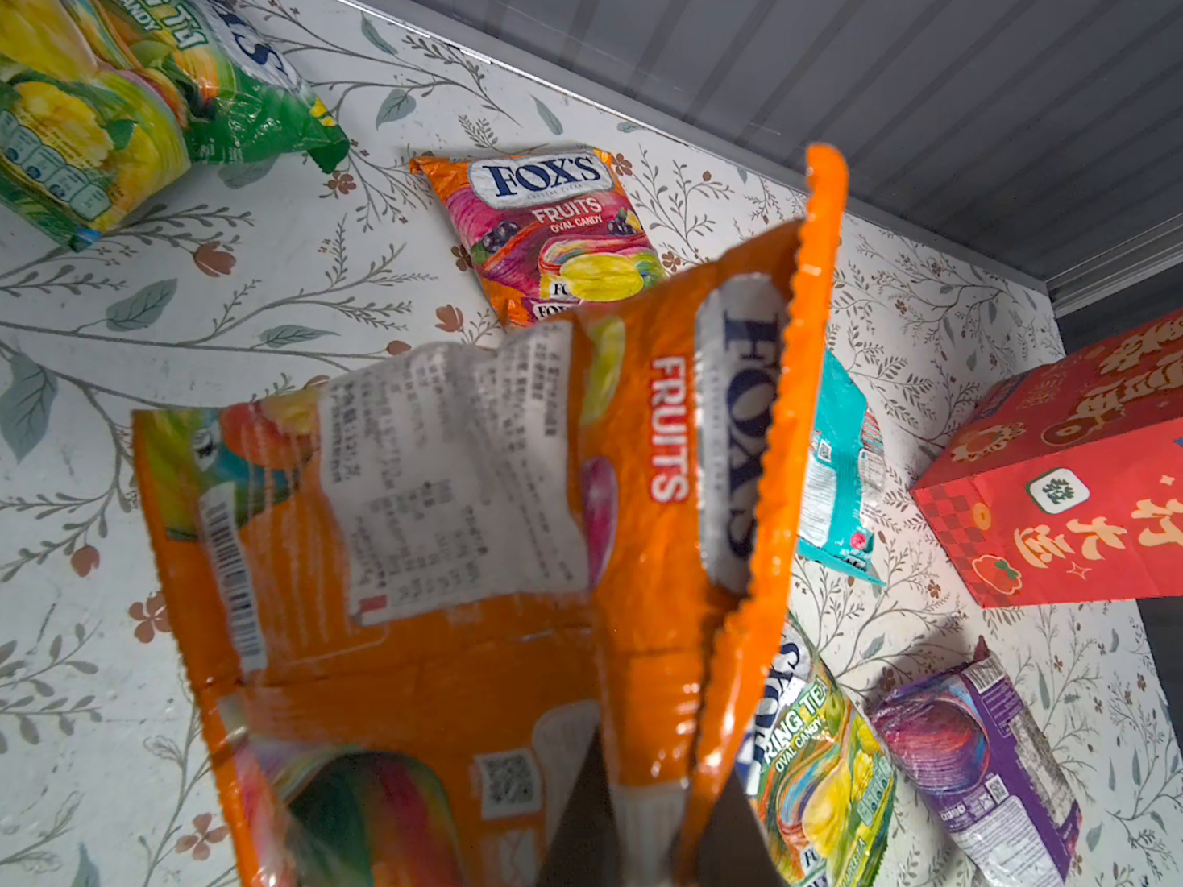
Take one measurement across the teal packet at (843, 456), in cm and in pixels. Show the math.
Real size ≈ 13.0 cm
Edges: (840, 570), (846, 369)
Size in the image = sqrt((846 - 840)^2 + (570 - 369)^2) = 201 px
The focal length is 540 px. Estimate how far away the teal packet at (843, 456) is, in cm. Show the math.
Depth = focal length * real size / size in the image = 540 * 13.0 / 201 = 34.9 cm
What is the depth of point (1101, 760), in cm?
47.9
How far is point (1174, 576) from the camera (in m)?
0.341
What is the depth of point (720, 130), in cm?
48.5
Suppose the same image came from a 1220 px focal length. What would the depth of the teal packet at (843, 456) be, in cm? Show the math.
Depth = focal length * real size / size in the image = 1220 * 13.0 / 201 = 78.9 cm
